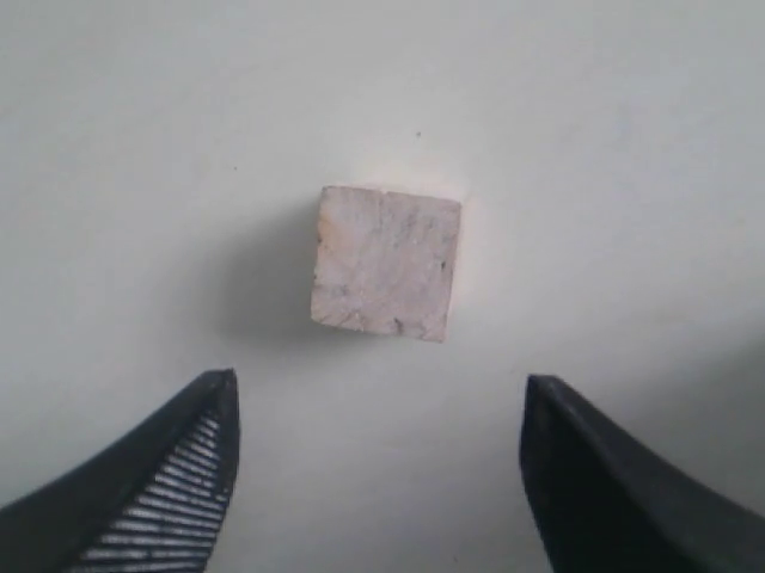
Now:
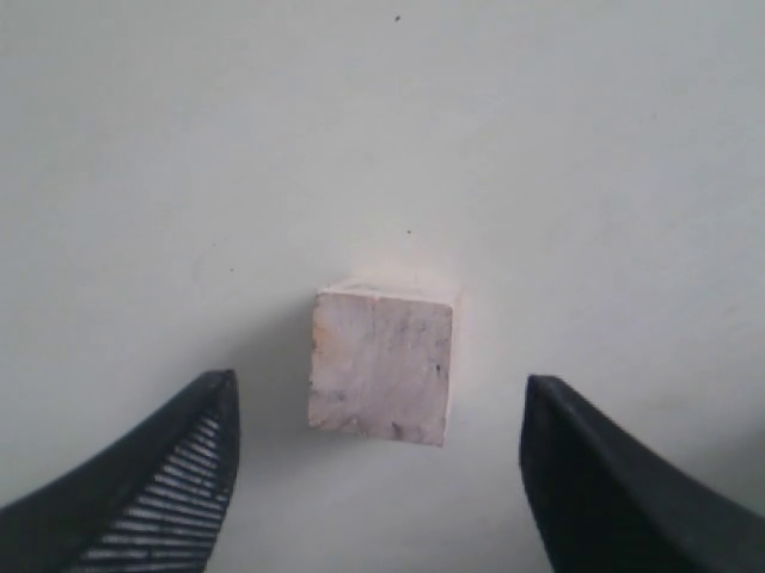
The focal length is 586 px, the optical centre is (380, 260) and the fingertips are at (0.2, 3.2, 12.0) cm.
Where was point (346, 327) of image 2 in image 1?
[352, 222]
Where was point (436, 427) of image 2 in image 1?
[438, 324]
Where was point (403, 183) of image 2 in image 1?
[412, 83]
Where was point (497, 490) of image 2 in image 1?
[493, 391]
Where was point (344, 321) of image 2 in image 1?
[351, 215]
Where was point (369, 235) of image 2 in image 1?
[376, 137]
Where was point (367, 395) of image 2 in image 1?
[371, 291]
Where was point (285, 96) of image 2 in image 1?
out of view
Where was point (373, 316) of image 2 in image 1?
[380, 211]
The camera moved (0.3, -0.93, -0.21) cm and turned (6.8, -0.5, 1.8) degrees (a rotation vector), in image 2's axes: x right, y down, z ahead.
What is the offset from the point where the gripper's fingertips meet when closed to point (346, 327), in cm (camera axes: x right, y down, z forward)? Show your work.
Same point in image 1: (352, 222)
Lens distortion: small
With the camera's turn undone = (352, 222) rotated by (-6.8, 0.5, -1.8) degrees = (357, 292)
Shift in y = 292 − 327 = -35 px
Pixels from centre = 292 − 260 = 32 px
Depth = (focal length × move down − pixels from centre × move ahead) ÷ shift = (586 × (-0.93) − 32 × (-0.21)) ÷ (-35) = (-544.98 − (-6.72)) ÷ (-35) = -538.26 ÷ (-35) = 15.4 cm
Right of the camera = (x − centre x) × depth ÷ focal length = (346 − 380) × 15.4 ÷ 586 = -0.9 cm
Down from the camera = (y − centre y) × depth ÷ focal length = (327 − 260) × 15.4 ÷ 586 = 1.8 cm
From the fingertips = (right, down, depth) − fingertips = (-0.9, 1.8, 15.4) − (0.2, 3.2, 12.0) = (-1.1, -1.4, 3.4) cm
Between the fingers? no
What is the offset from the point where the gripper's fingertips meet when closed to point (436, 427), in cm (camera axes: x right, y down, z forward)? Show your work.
Same point in image 1: (438, 324)
Lens distortion: small
With the camera's turn undone = (438, 324) rotated by (-6.8, 0.5, -1.8) degrees = (448, 394)
Shift in y = 394 − 427 = -33 px
Pixels from centre = 394 − 260 = 134 px
Depth = (focal length × move down − pixels from centre × move ahead) ÷ shift = (586 × (-0.93) − 134 × (-0.21)) ÷ (-33) = (-544.98 − (-28.14)) ÷ (-33) = -516.84 ÷ (-33) = 15.7 cm
Right of the camera = (x − centre x) × depth ÷ focal length = (436 − 380) × 15.7 ÷ 586 = 1.5 cm
Down from the camera = (y − centre y) × depth ÷ focal length = (427 − 260) × 15.7 ÷ 586 = 4.5 cm
From the fingertips = (right, down, depth) − fingertips = (1.5, 4.5, 15.7) − (0.2, 3.2, 12.0) = (1.3, 1.3, 3.7) cm
Between the fingers? no
